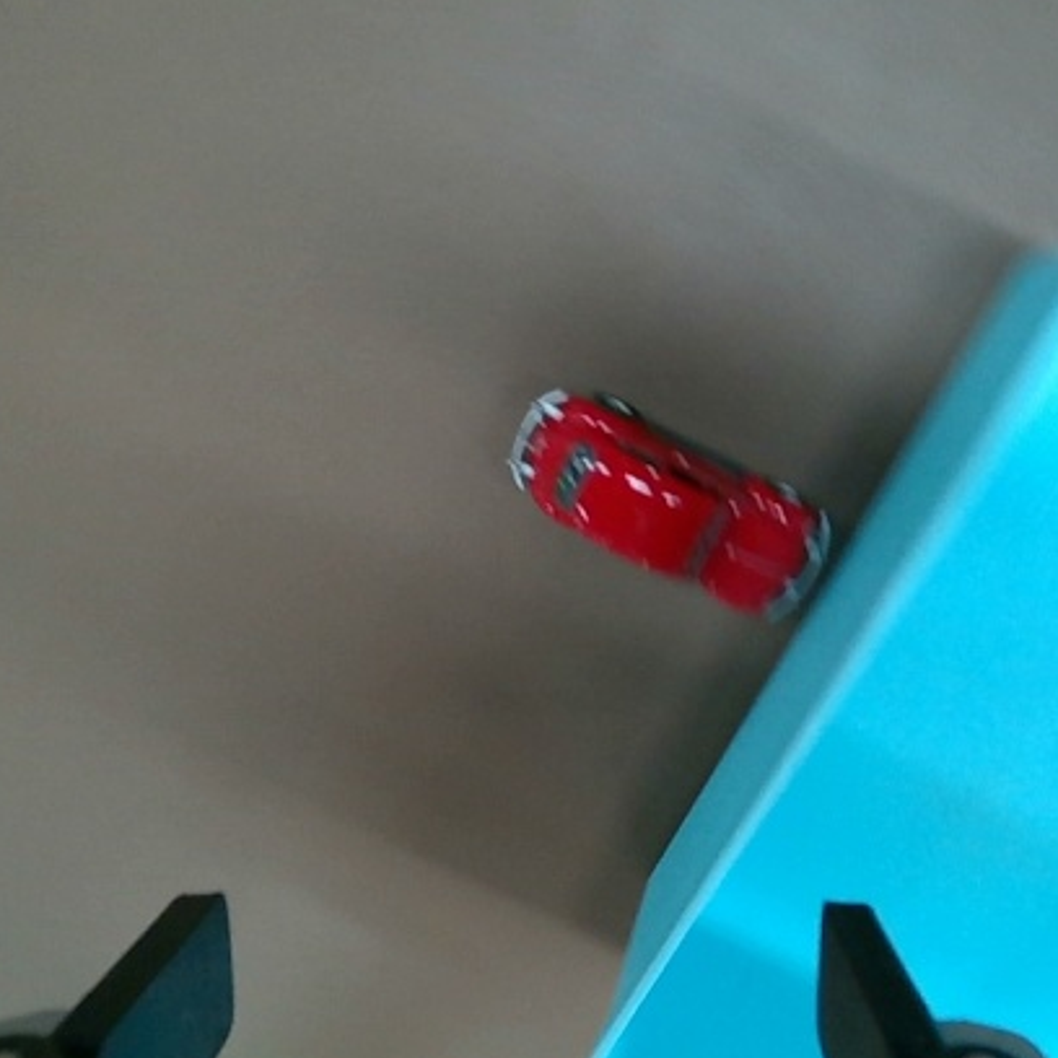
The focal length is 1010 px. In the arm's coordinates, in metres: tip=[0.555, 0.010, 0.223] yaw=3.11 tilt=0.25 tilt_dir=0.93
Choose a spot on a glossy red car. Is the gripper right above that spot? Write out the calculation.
Glossy red car: pixel (665, 504)
Going straight down, the gripper lands at: (644, 558)
Gap right in the image ≈ 0.006 m
Gap up in the image ≈ 0.019 m
Image right, in the arm's axes = (cos(yaw), sin(yaw)) = (cos(3.11), sin(3.11)) = (-1.000, 0.032)
Image up, in the arm's axes = (-sin(yaw), cos(yaw)) = (-0.032, -1.000)
Move = gap right × image right + gap up × image up = 0.006 × (-1.000, 0.032) + 0.019 × (-0.032, -1.000) = (-0.007, -0.019) m
Goal = tip + move = (0.555, 0.010) + (-0.007, -0.019) = (0.548, -0.009) m
Distance to move = √((-0.007)² + (-0.019)²) = 0.02025 m
Lined up (within 0.02 m)? 0.02025 ≥ 0.02, so no
